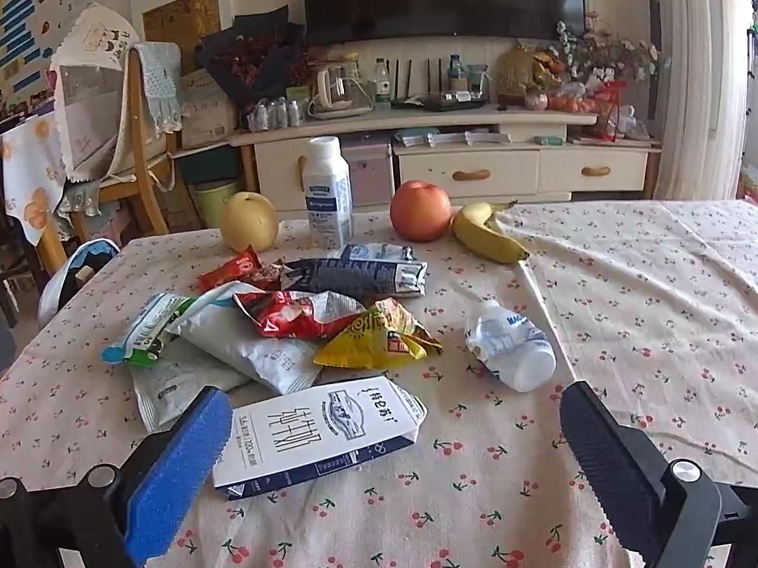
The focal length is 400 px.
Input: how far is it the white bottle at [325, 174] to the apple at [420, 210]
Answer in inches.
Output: 4.7
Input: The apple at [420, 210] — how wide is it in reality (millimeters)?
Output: 74
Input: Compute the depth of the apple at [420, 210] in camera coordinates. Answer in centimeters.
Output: 47.5
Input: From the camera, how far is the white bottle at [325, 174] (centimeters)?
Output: 45.4
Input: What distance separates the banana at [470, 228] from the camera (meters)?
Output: 0.461
